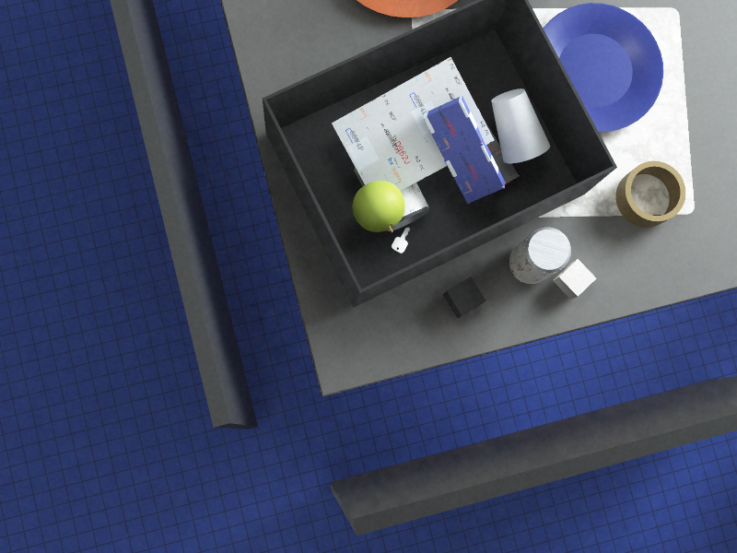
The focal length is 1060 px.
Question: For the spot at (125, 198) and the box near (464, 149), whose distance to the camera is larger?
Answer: The spot at (125, 198)

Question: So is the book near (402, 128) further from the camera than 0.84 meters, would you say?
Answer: Yes

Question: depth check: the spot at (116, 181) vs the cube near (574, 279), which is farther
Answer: The spot at (116, 181)

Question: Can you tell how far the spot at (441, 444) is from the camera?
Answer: 2.17 meters

